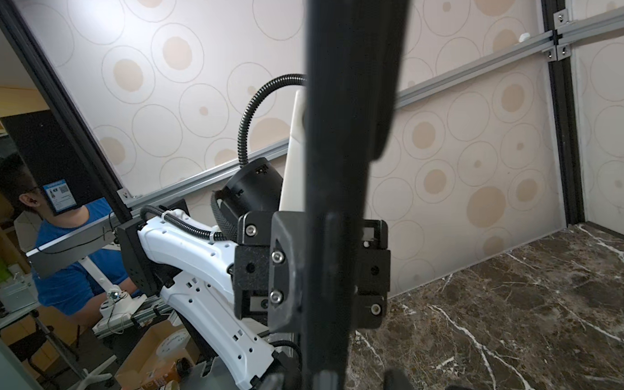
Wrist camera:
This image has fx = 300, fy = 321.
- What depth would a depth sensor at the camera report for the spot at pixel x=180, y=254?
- 40.3 centimetres.
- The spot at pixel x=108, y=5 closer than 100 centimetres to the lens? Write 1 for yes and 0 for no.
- 1
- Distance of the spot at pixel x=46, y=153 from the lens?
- 78.6 centimetres.
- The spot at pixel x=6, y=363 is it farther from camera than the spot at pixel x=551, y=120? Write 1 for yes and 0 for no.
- 1
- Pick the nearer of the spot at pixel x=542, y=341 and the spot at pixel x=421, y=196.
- The spot at pixel x=542, y=341.
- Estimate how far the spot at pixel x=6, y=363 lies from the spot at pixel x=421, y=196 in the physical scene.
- 267.2 centimetres.
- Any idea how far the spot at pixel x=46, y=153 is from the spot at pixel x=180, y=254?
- 62.3 centimetres.
